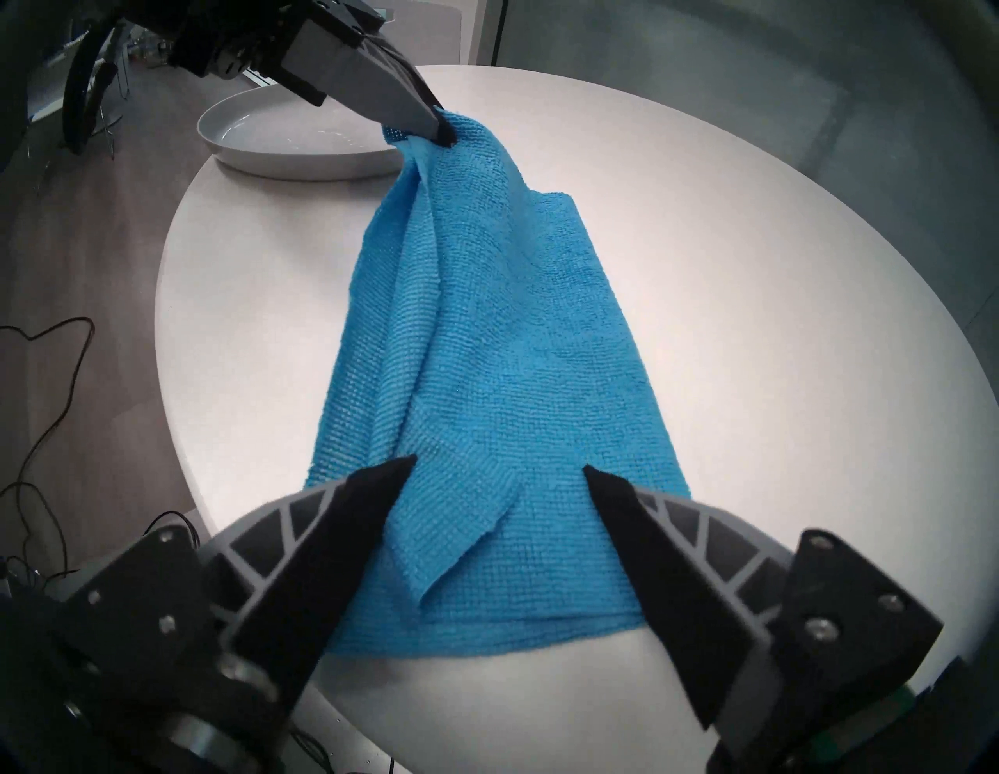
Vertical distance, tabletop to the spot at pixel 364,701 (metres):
0.000
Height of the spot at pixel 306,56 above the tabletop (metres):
0.084
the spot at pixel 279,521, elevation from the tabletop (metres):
0.029
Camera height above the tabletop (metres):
0.119
